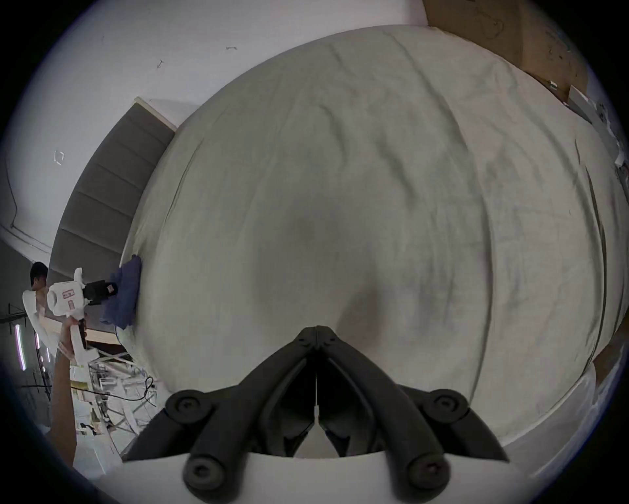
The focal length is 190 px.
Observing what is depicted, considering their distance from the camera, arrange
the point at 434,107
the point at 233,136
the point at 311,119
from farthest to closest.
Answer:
the point at 233,136
the point at 311,119
the point at 434,107

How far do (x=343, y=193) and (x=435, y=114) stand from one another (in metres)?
0.153

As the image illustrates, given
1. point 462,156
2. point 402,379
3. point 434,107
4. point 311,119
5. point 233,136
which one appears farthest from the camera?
point 233,136

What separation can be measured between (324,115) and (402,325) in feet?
0.829

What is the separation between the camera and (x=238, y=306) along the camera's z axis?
0.553 feet

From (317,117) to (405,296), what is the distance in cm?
23.7

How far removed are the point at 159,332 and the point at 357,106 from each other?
1.485 feet

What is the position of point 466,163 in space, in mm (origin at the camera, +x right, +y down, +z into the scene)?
(136, -80, 118)

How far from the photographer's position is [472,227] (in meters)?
0.106

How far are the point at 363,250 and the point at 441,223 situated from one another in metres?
0.064

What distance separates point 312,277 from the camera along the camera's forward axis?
0.485ft

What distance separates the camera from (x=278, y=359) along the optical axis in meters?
0.071

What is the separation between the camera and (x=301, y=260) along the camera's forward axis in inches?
6.13

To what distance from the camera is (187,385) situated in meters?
0.170

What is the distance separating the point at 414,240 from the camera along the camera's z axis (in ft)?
0.405

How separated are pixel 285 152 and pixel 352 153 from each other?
0.088 meters

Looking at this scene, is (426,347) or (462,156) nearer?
(426,347)

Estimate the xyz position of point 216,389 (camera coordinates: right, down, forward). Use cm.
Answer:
(-11.0, 15.2, 15.2)

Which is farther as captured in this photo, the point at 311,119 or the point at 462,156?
the point at 311,119

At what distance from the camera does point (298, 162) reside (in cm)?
19.2

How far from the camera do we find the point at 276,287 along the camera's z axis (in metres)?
0.158

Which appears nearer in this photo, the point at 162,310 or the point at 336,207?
the point at 336,207

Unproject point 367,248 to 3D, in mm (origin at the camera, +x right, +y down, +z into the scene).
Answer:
(40, -3, 136)
